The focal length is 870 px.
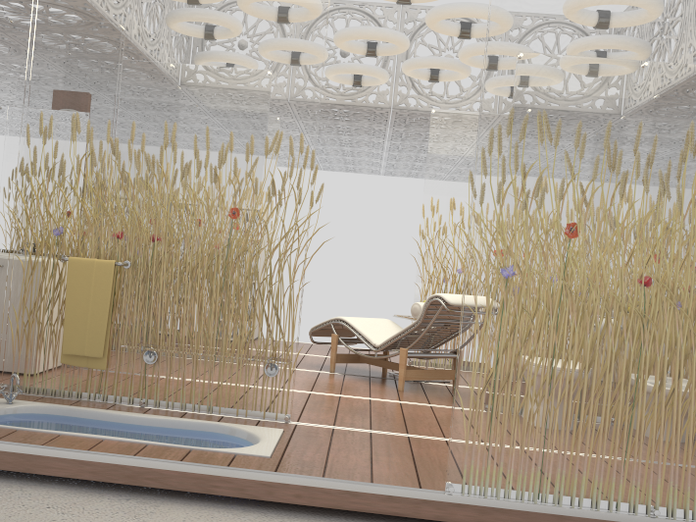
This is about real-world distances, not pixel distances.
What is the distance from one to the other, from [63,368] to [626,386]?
321 centimetres

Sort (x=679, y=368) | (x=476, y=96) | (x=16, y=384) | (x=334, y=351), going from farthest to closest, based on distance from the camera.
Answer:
(x=476, y=96)
(x=334, y=351)
(x=16, y=384)
(x=679, y=368)

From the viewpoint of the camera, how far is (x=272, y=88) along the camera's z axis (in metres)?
5.14

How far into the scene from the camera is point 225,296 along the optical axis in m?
5.14

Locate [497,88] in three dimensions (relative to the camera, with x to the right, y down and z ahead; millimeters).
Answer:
(655, -757, 3862)

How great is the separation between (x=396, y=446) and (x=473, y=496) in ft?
3.12

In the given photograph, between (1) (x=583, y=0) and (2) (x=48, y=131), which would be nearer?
(1) (x=583, y=0)

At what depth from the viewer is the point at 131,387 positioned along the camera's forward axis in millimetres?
5149

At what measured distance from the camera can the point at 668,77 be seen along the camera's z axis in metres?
3.85

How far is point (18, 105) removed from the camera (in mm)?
6434

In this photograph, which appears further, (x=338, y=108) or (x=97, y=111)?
(x=338, y=108)

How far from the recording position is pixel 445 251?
8.85m

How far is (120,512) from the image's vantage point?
3642mm

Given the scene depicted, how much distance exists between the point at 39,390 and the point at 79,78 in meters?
1.90

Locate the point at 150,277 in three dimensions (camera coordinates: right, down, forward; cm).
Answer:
(-118, 10, 515)

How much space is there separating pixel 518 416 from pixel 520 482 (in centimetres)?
29

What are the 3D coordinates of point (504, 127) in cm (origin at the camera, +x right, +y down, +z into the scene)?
(68, -59, 386)

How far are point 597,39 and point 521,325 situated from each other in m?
1.29

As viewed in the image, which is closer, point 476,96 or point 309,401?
point 309,401

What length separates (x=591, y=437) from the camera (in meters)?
3.85

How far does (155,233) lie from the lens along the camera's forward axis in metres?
5.15

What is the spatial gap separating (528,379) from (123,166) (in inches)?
107

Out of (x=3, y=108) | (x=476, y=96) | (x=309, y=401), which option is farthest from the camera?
(x=476, y=96)
